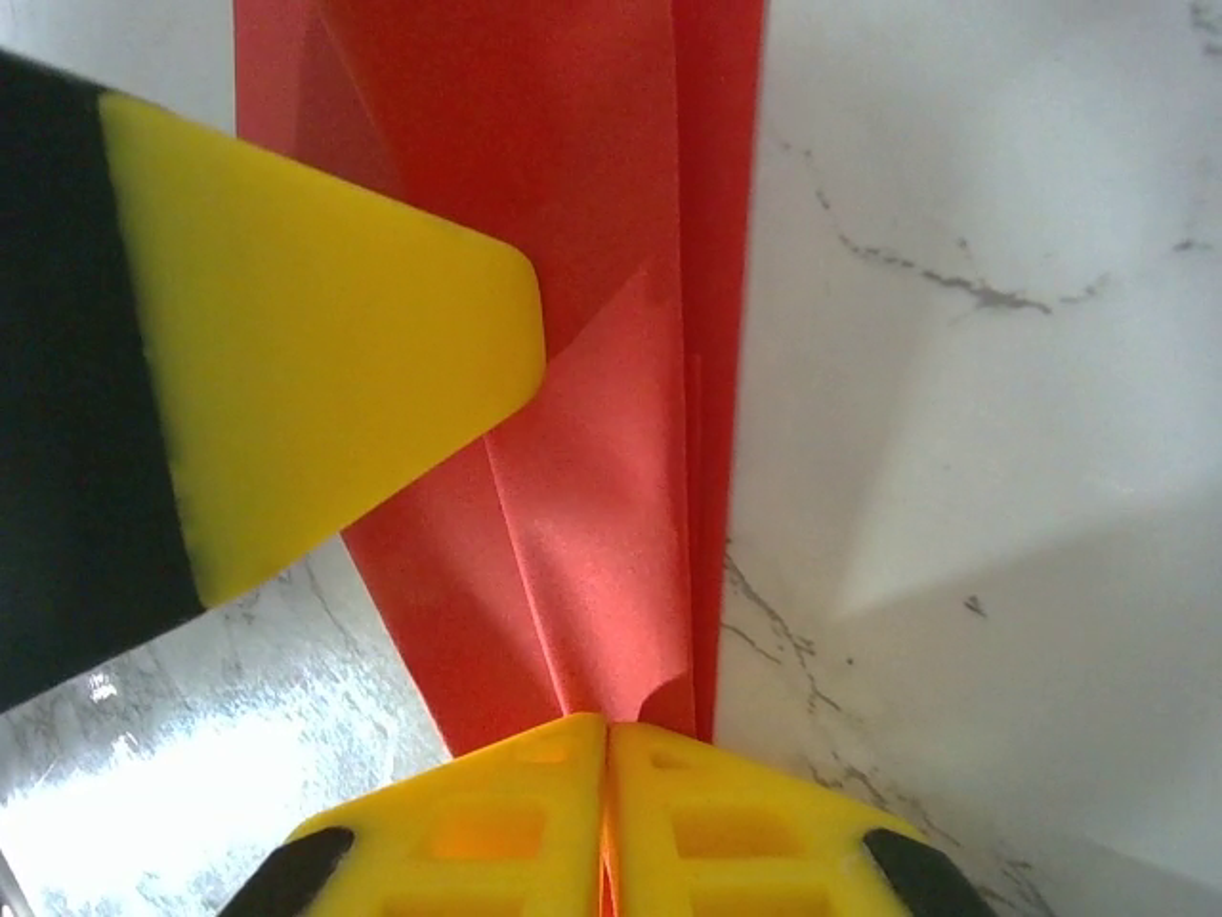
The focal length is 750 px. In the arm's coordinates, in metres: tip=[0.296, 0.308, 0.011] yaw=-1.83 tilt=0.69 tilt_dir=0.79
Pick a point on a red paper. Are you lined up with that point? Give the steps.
Red paper: at (527, 574)
Where the gripper would land, going straight down: (622, 750)
Offset right in the picture ≈ -0.012 m
Offset up in the picture ≈ 0.022 m
Picture right, in the arm's axes = (cos(yaw), sin(yaw)) = (cos(-1.83), sin(-1.83)) = (-0.256, -0.967)
Picture up, in the arm's axes = (-sin(yaw), cos(yaw)) = (0.967, -0.256)
Move = offset right * picture right + offset up * picture up = -0.012 * (-0.256, -0.967) + 0.022 * (0.967, -0.256) = (0.024, 0.006) m
Target = tip + move = (0.296, 0.308) + (0.024, 0.006) = (0.320, 0.314) m
Length of the move = sqrt(0.024^2 + 0.006^2) = 0.025 m
Lined up (within 0.02 m)? 0.025 >= 0.02, so no
